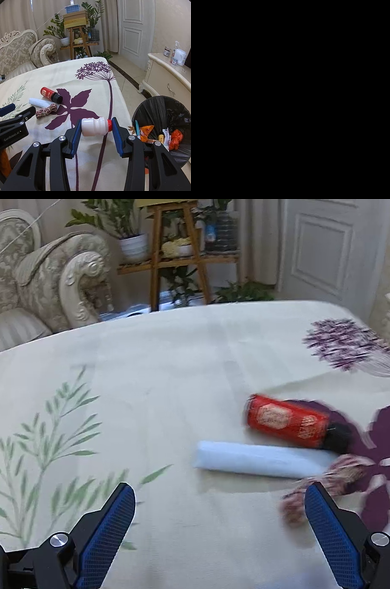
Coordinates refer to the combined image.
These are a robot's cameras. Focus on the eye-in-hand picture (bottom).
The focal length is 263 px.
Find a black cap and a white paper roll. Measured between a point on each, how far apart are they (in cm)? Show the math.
Black cap: at (337, 436), depth ~ 15.2 cm
White paper roll: at (258, 460), depth ~ 15.0 cm
Difference across the image ~ 5.2 cm
Depth difference = 15.2 - 15.0 = 0.2 cm
Straight-line distance = sqrt(difference across the image**2 + depth difference**2) = sqrt(5.2**2 + 0.2**2) = 5.2 cm
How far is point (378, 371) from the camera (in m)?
0.22
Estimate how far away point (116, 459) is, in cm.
16.3
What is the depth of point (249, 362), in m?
0.23
